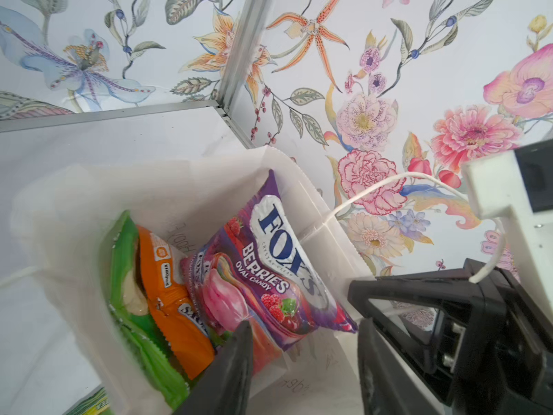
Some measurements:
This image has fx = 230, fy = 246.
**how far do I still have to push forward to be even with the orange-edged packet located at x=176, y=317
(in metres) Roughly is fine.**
I'd say 0.07 metres.

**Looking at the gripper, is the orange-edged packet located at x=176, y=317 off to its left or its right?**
Left, that's it.

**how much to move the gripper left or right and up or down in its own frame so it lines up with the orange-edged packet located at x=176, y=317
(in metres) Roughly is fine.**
Shift 0.10 metres to the left and 0.07 metres down.

